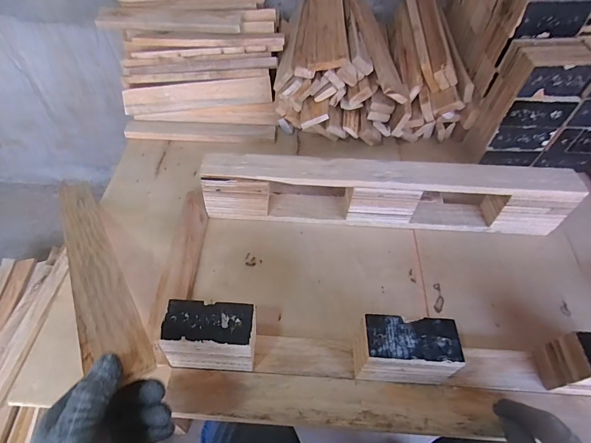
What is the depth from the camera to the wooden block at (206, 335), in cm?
50.2
